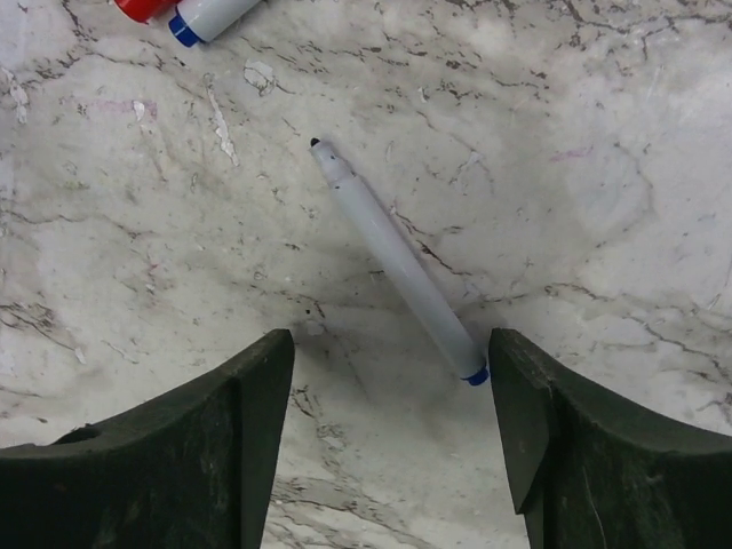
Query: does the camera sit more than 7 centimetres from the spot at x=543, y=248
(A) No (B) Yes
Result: B
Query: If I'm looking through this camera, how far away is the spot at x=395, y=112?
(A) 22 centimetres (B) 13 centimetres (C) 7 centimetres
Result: B
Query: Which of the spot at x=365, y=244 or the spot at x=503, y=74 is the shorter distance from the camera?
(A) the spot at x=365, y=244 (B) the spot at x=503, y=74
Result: B
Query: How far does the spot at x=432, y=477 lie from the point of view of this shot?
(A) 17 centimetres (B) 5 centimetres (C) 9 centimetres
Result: A
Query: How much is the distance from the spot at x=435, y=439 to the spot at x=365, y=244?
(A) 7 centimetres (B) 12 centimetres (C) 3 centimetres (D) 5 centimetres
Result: A
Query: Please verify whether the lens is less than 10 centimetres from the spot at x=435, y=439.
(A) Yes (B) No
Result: B
